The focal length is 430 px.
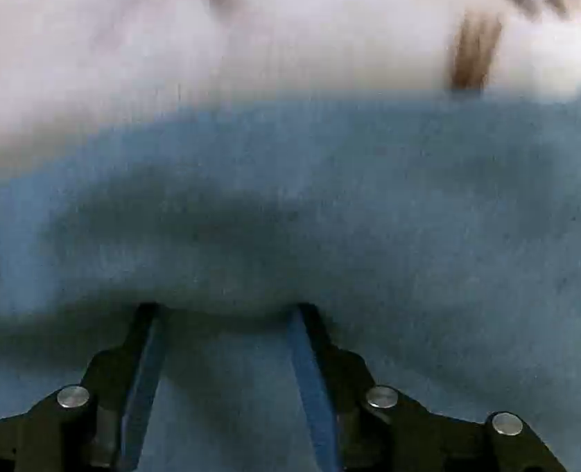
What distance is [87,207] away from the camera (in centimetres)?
10.3

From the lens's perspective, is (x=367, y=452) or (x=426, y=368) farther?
(x=426, y=368)

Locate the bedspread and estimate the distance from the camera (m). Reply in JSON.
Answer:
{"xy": [93, 10], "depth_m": 0.120}

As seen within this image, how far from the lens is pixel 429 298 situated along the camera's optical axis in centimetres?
12.0

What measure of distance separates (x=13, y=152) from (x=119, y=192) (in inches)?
2.12

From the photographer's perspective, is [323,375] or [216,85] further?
[216,85]

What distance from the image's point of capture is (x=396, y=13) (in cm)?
12.8

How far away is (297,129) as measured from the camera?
11.0cm

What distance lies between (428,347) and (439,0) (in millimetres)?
117

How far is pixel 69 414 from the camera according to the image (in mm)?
66

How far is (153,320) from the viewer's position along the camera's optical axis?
0.340ft

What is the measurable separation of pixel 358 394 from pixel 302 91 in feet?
0.29

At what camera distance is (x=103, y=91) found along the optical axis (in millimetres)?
121

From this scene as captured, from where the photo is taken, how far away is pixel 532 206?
0.13m

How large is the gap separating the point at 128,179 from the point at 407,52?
3.85 inches

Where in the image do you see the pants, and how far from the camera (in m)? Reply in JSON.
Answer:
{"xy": [301, 205], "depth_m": 0.110}

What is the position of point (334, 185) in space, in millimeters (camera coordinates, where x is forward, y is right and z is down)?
(111, 12, -13)

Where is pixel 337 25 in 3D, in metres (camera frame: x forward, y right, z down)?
(0.127, 0.017, -0.068)
